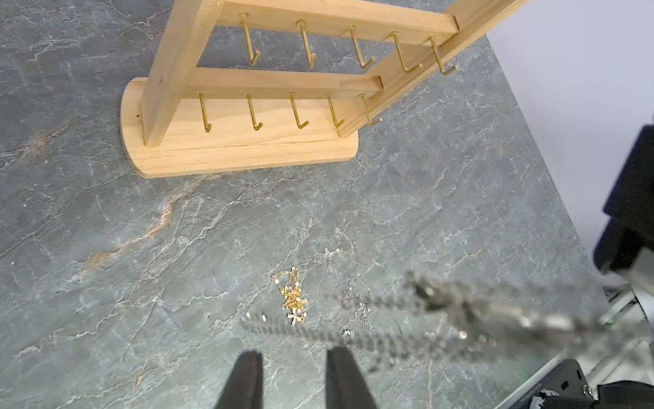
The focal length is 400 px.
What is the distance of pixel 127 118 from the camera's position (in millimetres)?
324

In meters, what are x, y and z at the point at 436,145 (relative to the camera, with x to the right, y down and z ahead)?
(0.146, -0.078, 0.551)

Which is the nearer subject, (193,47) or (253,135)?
(193,47)

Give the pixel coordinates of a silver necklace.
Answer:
[471, 307]

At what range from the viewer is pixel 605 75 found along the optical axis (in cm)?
64.4

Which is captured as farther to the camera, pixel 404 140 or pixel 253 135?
pixel 404 140

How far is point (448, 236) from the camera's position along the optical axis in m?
0.514

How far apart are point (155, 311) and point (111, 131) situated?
0.147 m

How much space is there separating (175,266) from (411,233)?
0.270 metres

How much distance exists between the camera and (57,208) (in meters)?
0.292

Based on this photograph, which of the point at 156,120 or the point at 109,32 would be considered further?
the point at 109,32

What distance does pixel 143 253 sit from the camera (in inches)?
12.58

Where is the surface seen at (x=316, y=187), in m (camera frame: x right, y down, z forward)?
(-0.012, -0.019, 0.427)

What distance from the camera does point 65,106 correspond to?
30.9 cm

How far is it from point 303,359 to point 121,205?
202 millimetres

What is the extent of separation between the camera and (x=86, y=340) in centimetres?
28.6

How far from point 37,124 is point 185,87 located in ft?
0.466

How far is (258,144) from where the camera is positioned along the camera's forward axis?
0.388 meters
